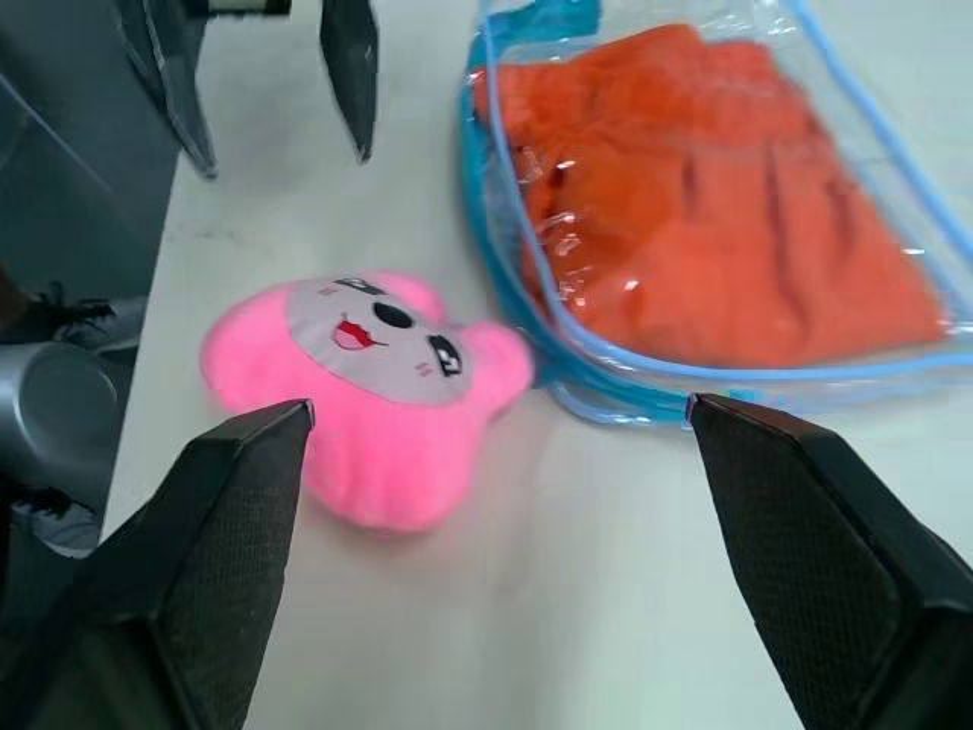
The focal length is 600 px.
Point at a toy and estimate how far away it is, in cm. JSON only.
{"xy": [403, 387], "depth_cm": 17.5}
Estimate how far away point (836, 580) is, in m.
0.064
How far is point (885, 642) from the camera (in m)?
0.058
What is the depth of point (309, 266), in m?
0.269
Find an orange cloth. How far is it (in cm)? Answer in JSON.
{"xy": [710, 236], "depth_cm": 24.5}
